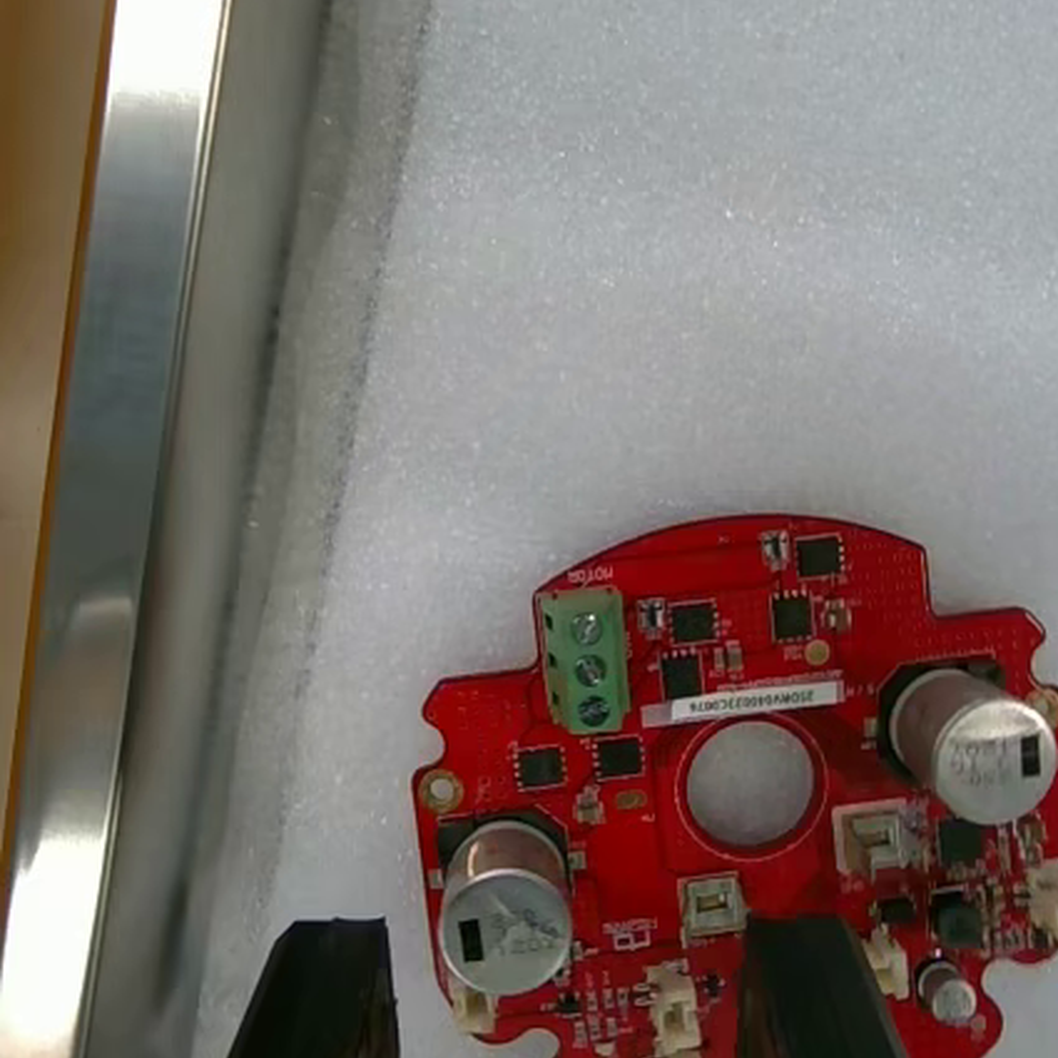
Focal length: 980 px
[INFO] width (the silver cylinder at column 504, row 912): 1.6 cm
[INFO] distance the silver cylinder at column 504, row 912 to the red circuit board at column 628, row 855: 2.1 cm
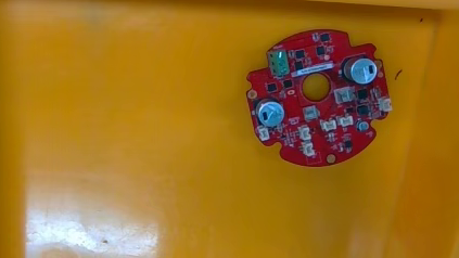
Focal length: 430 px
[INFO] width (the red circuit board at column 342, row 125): 9.0 cm
